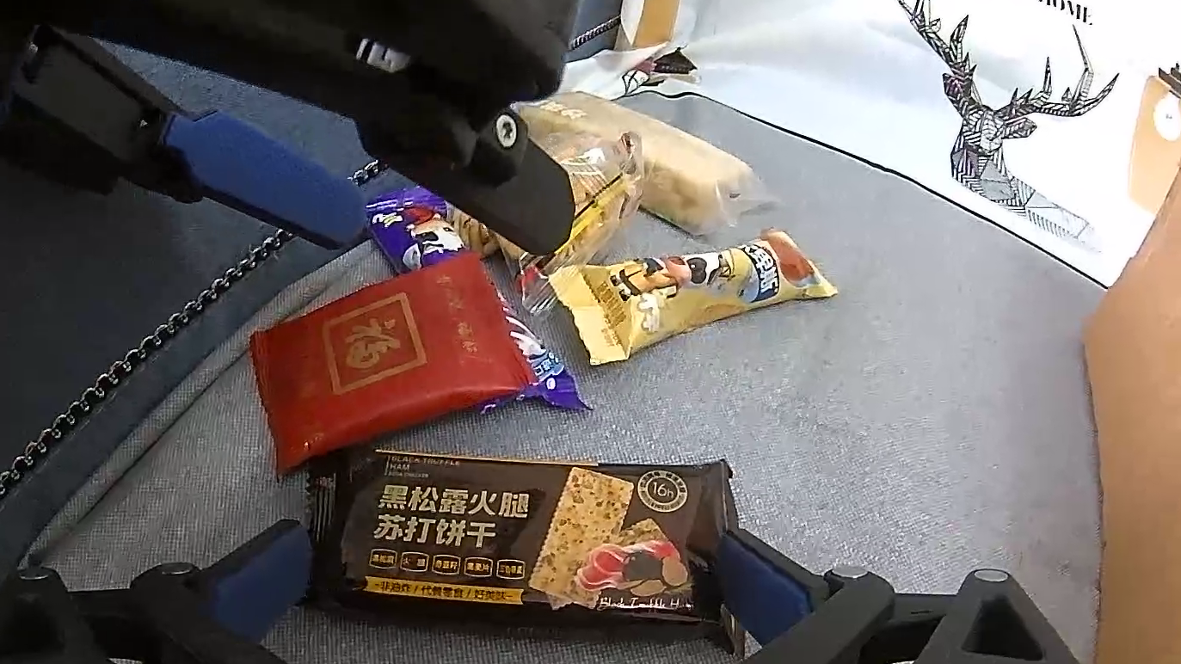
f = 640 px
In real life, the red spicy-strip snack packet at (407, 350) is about 8.0 cm long.
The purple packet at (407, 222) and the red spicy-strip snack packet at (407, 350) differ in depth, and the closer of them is the red spicy-strip snack packet.
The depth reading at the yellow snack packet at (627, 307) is 20.3 cm.
